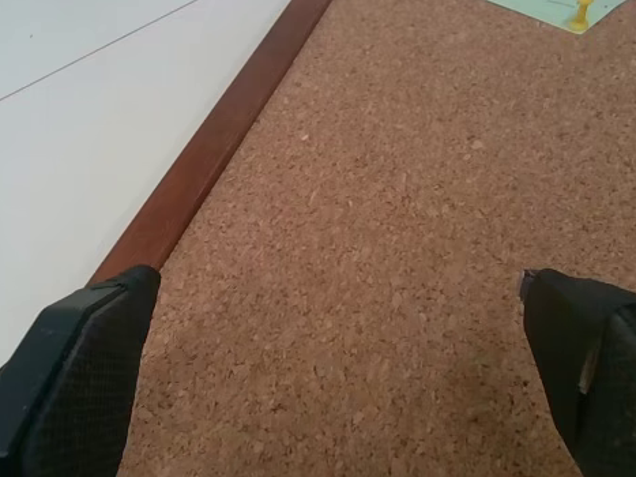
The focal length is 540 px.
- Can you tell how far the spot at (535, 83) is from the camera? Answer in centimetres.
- 19.6 centimetres or so.
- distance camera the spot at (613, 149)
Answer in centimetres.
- It's 17.2 centimetres away.
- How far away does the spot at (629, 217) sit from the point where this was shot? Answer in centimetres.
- 15.4 centimetres.
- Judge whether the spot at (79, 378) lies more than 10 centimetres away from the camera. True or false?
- False
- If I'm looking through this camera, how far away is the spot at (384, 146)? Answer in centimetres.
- Somewhere near 18.2 centimetres.
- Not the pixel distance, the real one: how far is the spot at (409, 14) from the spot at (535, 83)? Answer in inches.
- 2.7 inches
